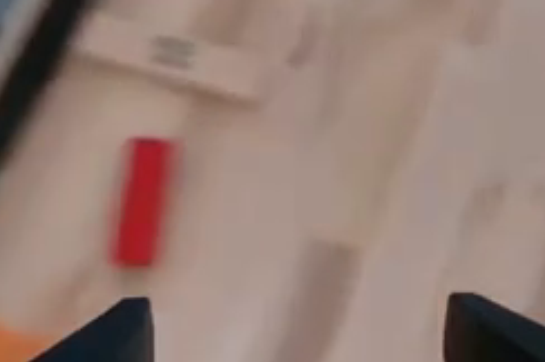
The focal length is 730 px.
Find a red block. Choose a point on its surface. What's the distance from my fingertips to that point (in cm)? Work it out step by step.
Where the fingertips would meet: at (297, 330), depth: about 11.0 cm
Red block: at (150, 150), depth: about 42.5 cm
Forward = object depth - fingertip depth = 42.5 - 11.0 = 31.5 cm
Right of the fingertips: about -5.7 cm
Down from the fingertips: about -5.0 cm
Total distance = sqrt(forward^2 + right^2 + down^2) = sqrt(31.5^2 + (-5.7)^2 + (-5.0)^2) = 32.4 cm
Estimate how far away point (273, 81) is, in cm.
45.0
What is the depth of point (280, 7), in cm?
46.6
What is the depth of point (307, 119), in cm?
43.9
